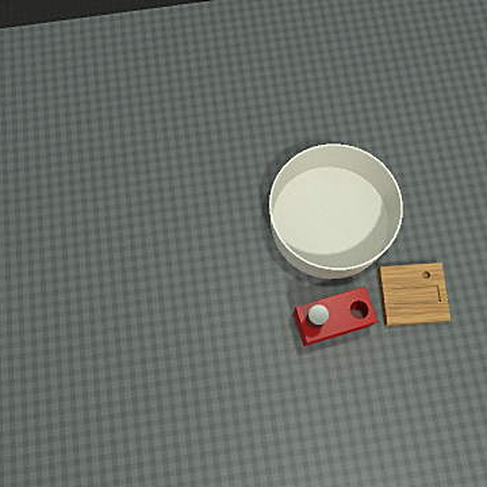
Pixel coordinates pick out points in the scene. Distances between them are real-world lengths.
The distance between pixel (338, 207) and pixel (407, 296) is 14 cm.
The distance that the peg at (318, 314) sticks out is 4 cm.
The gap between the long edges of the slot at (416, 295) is 2 cm.
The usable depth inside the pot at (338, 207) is 6 cm.
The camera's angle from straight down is 16 degrees.
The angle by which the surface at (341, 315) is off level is 0 degrees.
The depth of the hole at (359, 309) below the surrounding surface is 3 cm.
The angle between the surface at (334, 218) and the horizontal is 0 degrees.
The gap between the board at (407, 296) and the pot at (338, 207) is 1 cm.
